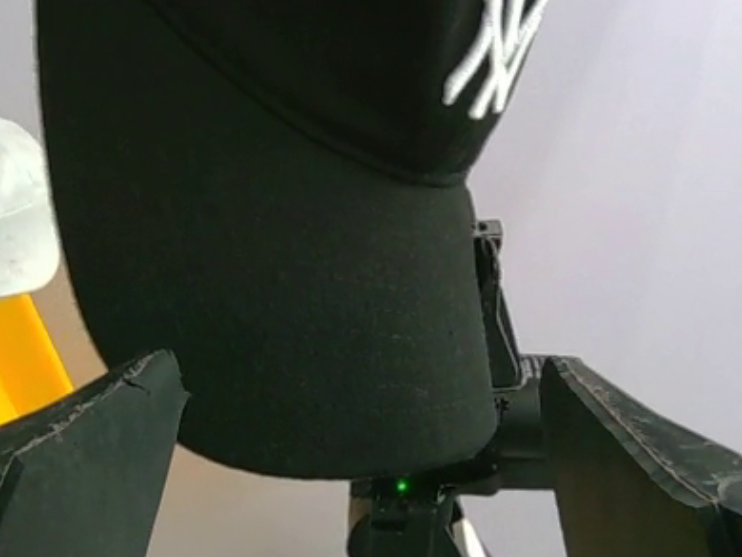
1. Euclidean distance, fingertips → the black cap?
roughly 7.2 cm
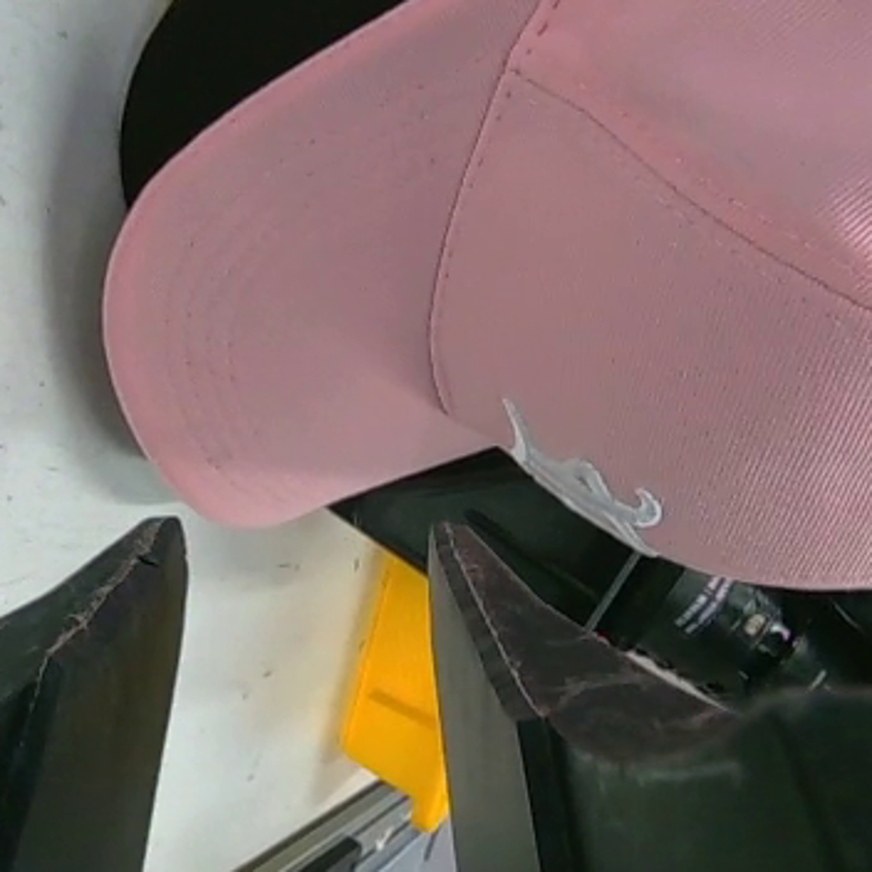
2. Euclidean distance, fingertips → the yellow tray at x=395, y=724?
roughly 38.3 cm
